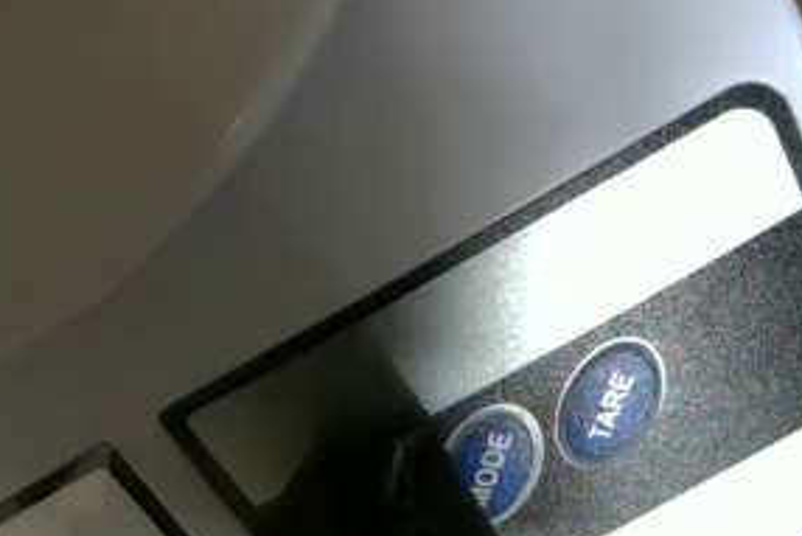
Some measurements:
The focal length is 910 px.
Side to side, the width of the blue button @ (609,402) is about 14mm.
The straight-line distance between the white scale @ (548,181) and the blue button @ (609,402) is 25mm.
